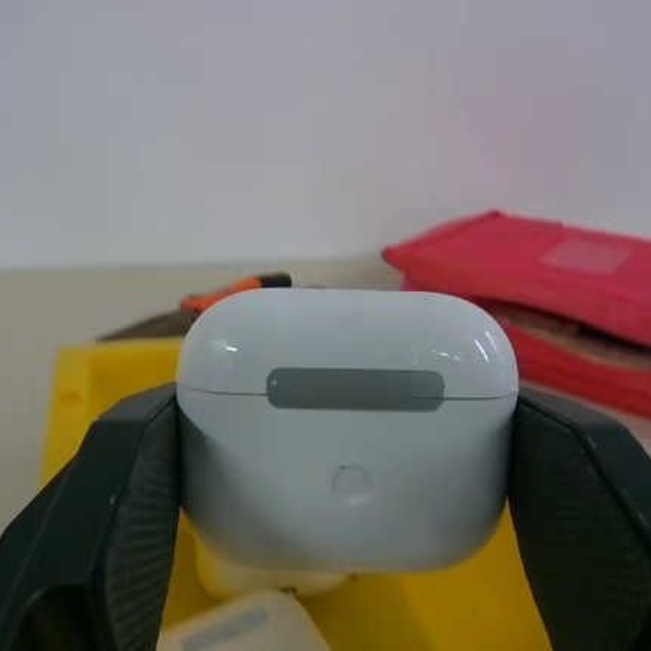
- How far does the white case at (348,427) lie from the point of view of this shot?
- It's roughly 3.4 inches from the lens.
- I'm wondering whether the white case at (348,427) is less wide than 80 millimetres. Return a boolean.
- True
